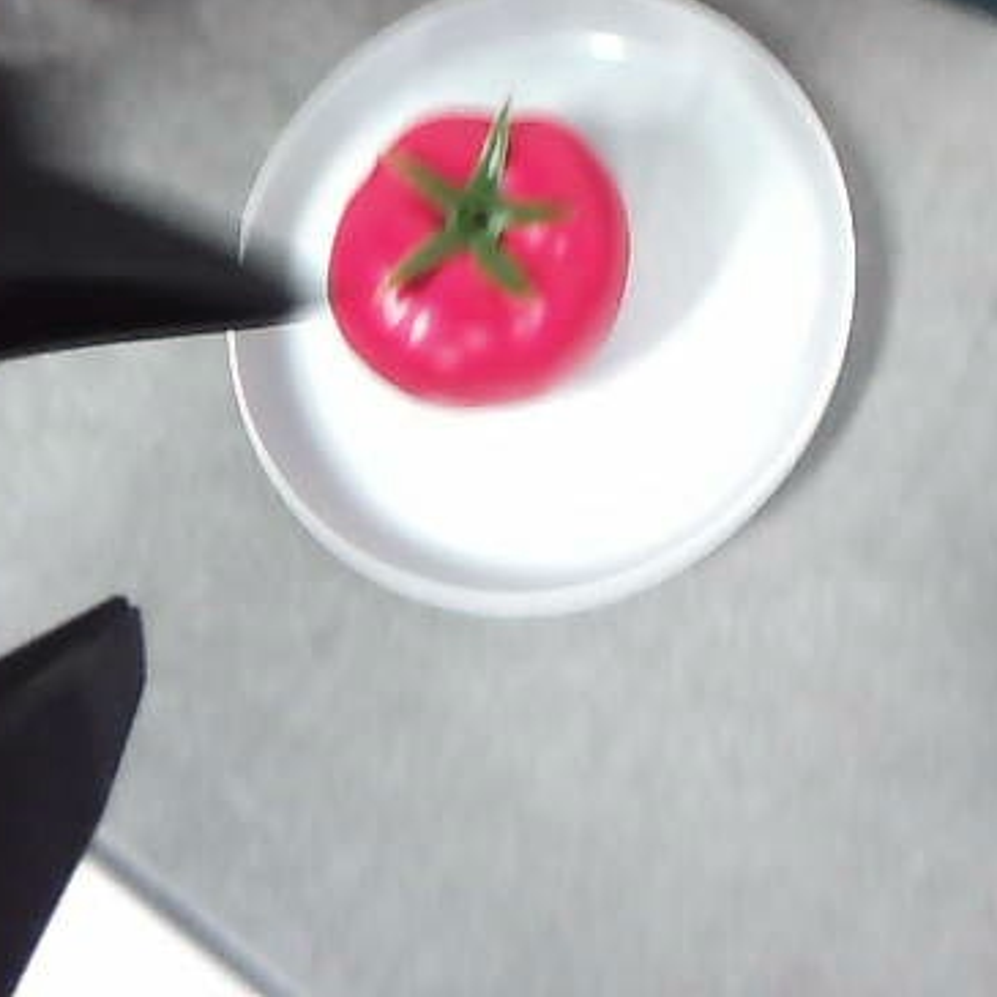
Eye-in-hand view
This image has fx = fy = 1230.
Can you estimate how wide the tomato @ column 479, row 252 actually is? I need it in centimetres.
7.9 centimeters
Let me know the depth of the tomato @ column 479, row 252. I need it in centimetres.
31.4 centimeters
